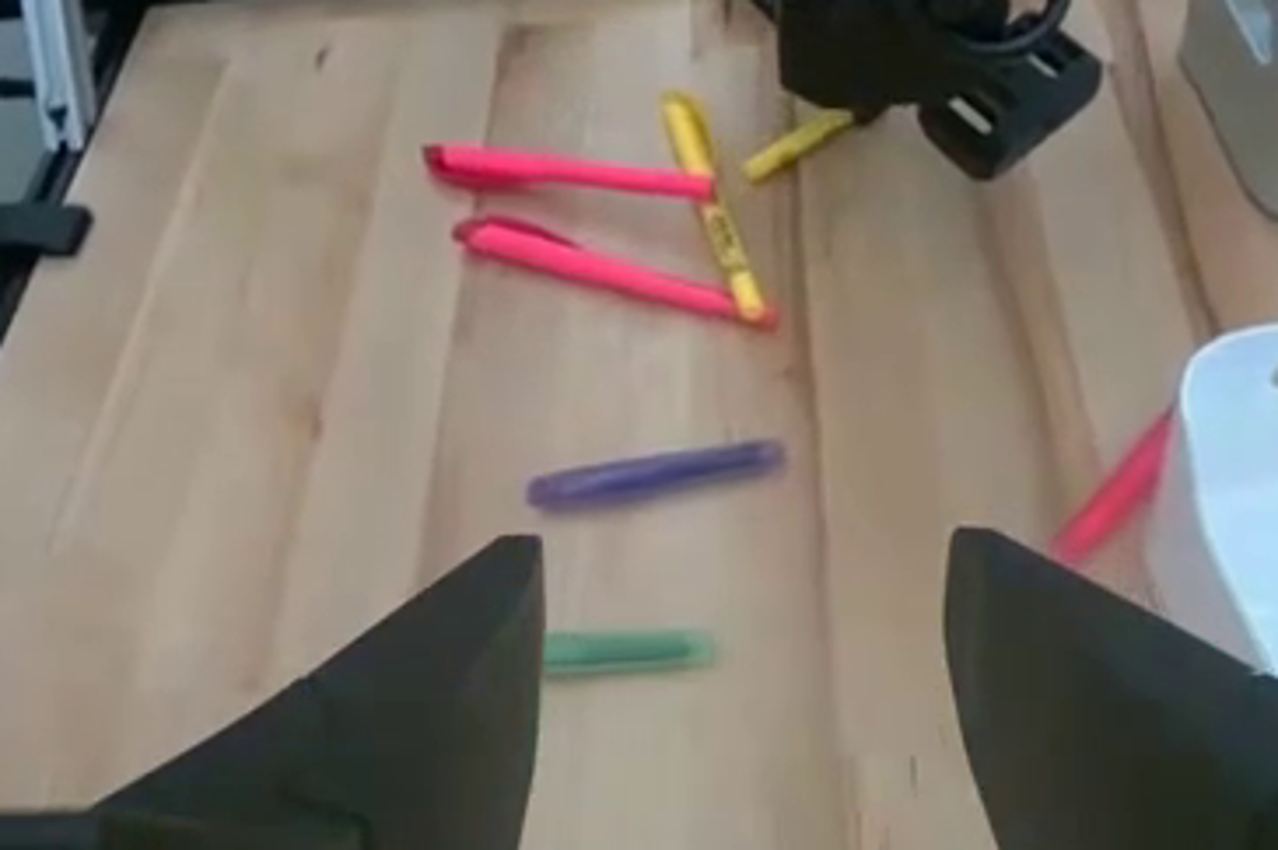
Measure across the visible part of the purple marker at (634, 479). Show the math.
Real span ≈ 9.0 cm
Edge pixels: (527, 496), (783, 456)
Apparent span = √((783 − 527)² + (496 − 456)²) = 259 px
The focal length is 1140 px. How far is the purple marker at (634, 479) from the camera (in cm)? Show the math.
Depth = focal length × real span / apparent span = 1140 × 9.0 / 259 = 39.6 cm
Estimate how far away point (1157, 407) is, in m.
0.39
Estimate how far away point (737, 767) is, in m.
0.34
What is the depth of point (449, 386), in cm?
43.2
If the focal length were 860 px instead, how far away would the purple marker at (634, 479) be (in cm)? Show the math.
Depth = focal length × real span / apparent span = 860 × 9.0 / 259 = 29.9 cm
